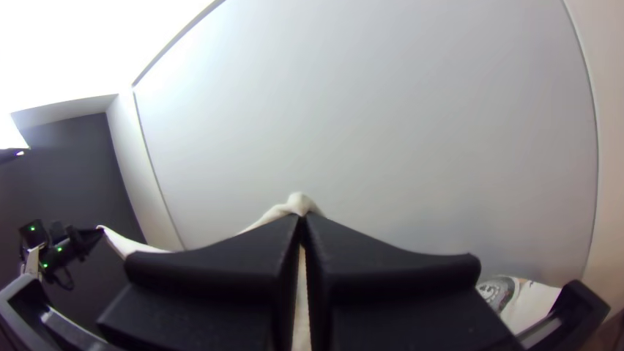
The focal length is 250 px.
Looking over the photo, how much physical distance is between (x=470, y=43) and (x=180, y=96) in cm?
108.6

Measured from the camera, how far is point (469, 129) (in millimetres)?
562

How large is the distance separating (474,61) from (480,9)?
153 millimetres

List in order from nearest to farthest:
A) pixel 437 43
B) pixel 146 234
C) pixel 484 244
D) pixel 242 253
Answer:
1. pixel 242 253
2. pixel 437 43
3. pixel 484 244
4. pixel 146 234

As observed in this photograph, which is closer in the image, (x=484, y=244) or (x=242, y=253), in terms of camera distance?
(x=242, y=253)

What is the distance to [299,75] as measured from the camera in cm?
71.0

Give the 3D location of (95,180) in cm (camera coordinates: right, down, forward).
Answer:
(-147.3, 7.8, 124.9)

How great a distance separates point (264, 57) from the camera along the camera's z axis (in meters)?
0.733

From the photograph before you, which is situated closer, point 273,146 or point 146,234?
point 273,146

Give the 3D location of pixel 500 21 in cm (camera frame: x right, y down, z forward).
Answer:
(50.4, -38.5, 42.4)

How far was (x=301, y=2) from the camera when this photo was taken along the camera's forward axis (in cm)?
62.7

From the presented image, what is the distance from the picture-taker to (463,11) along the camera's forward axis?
46.1 cm

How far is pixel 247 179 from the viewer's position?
2.977 feet

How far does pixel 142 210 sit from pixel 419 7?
1818mm

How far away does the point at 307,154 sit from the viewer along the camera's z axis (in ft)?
2.543

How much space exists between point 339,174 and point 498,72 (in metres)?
0.550

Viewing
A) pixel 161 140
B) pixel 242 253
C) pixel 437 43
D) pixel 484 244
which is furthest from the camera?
pixel 161 140

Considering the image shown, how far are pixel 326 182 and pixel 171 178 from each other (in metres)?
0.825

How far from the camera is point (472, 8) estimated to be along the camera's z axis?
44.7 centimetres

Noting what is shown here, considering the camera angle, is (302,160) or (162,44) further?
(162,44)

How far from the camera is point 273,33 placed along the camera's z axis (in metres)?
0.694

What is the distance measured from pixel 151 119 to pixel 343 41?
1.025 metres

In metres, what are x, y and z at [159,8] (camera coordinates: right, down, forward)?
(-0.692, -0.738, 0.791)
